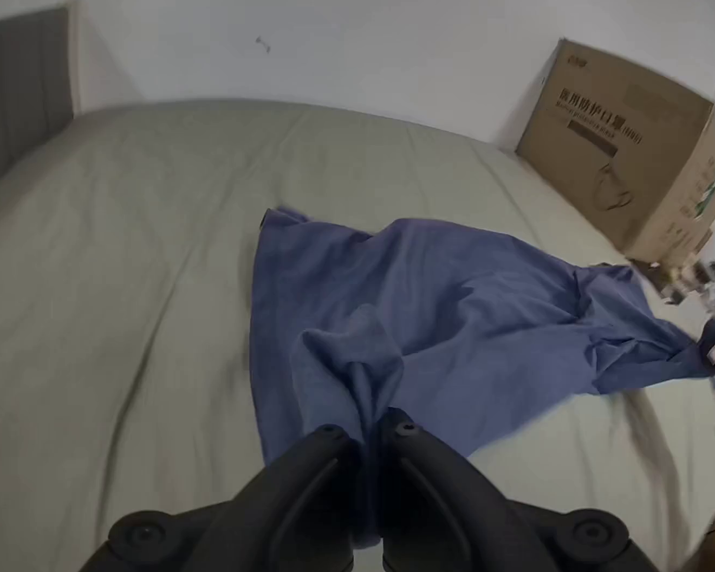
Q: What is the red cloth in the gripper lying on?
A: The cloth is blue, not red; it's lying on a pale greenish-beige sheet.
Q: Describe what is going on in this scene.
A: A black two-fingered gripper is pinching part of a crumpled blue cloth spread on a surface covered with a pale greenish-beige sheet. A brown cardboard box with printed writing stands at the upper right, and there is a plain pale wall behind. Part of a dark grey panel shows at the upper left.
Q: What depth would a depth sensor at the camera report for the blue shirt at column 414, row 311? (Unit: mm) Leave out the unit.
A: 263
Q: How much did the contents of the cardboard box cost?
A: I can't tell from the photo what the box's contents cost.
